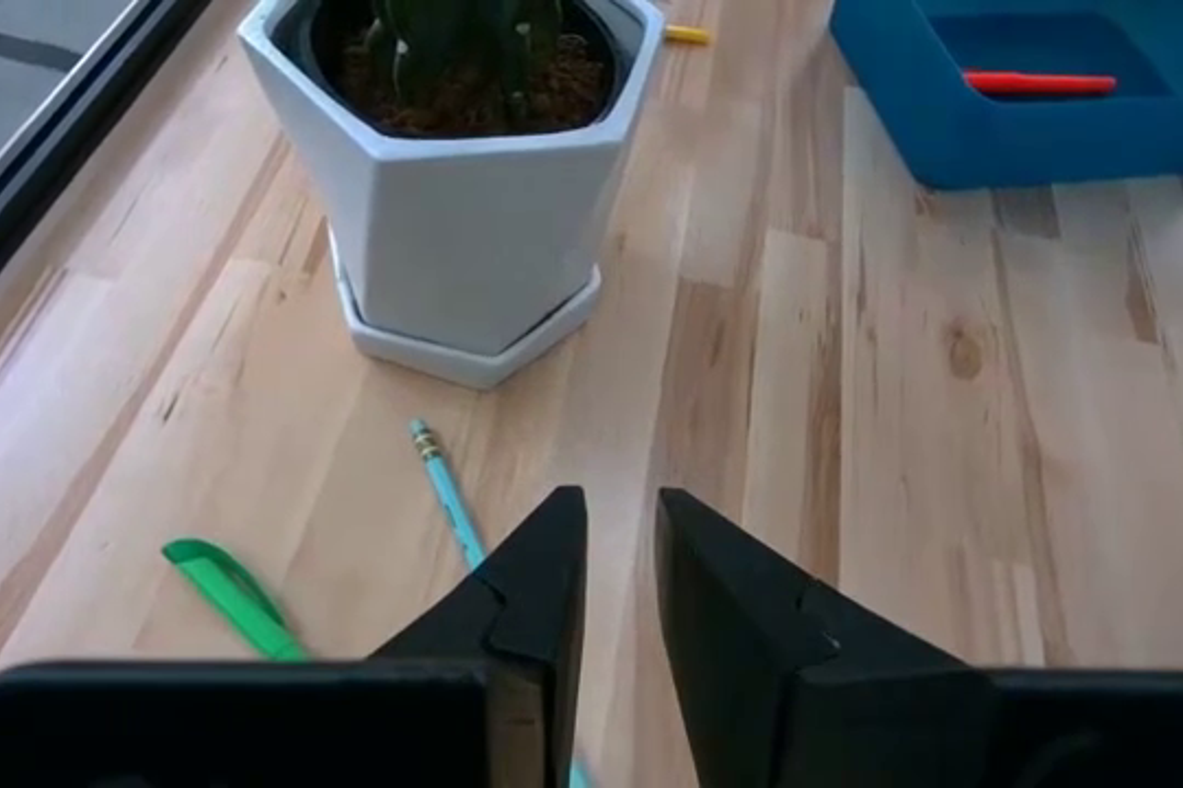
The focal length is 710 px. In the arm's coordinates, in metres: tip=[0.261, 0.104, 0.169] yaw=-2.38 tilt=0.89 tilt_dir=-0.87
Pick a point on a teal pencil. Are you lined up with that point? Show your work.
Teal pencil: pixel (426, 445)
Going straight down, the gripper lands at: (556, 702)
Error right in the picture ≈ -0.058 m
Error up in the picture ≈ 0.103 m
Picture right, in the arm's axes = (cos(yaw), sin(yaw)) = (cos(-2.38), sin(-2.38)) = (-0.724, -0.690)
Picture up, in the arm's axes = (-sin(yaw), cos(yaw)) = (0.690, -0.724)
Move = error right × picture right + error up × picture up = -0.058 × (-0.724, -0.690) + 0.103 × (0.690, -0.724) = (0.113, -0.035) m
Goal = tip + move = (0.261, 0.104) + (0.113, -0.035) = (0.374, 0.069) m
Distance to move = √(0.113² + (-0.035)²) = 0.118 m
Lined up (within 0.02 m)? 0.118 ≥ 0.02, so no
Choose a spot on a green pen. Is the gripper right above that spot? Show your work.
Green pen: pixel (213, 570)
Going straight down, the gripper lands at: (556, 702)
Error right in the picture ≈ -0.133 m
Error up in the picture ≈ 0.044 m
Picture right, in the arm's axes = (cos(yaw), sin(yaw)) = (cos(-2.38), sin(-2.38)) = (-0.724, -0.690)
Picture up, in the arm's axes = (-sin(yaw), cos(yaw)) = (0.690, -0.724)
Move = error right × picture right + error up × picture up = -0.133 × (-0.724, -0.690) + 0.044 × (0.690, -0.724) = (0.127, 0.060) m
Goal = tip + move = (0.261, 0.104) + (0.127, 0.060) = (0.388, 0.164) m
Distance to move = √(0.127² + 0.060²) = 0.140 m
Lined up (within 0.02 m)? 0.140 ≥ 0.02, so no
